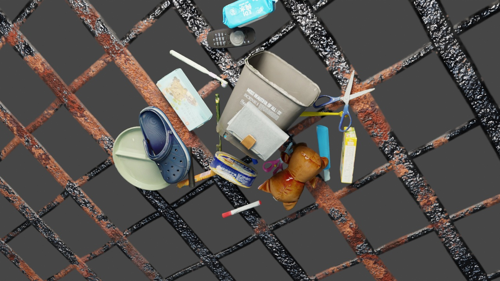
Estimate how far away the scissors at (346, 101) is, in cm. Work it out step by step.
Edges: (374, 88), (338, 129)
Real span parallel to the image plane ≈ 14.9 cm
Span in pixels = sqrt((374 - 338)^2 + (129 - 88)^2) = 55 px
Focal length ≈ 360 px
Distance = focal length * real span / span in pixels = 360 * 14.9 / 55 = 97.5 cm
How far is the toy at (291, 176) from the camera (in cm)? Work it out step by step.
Edges: (311, 149), (276, 200)
Real span parallel to the image plane ≈ 18.5 cm
Span in pixels = sqrt((311 - 276)^2 + (200 - 149)^2) = 62 px
Distance = focal length * real span / span in pixels = 360 * 18.5 / 62 = 107.4 cm
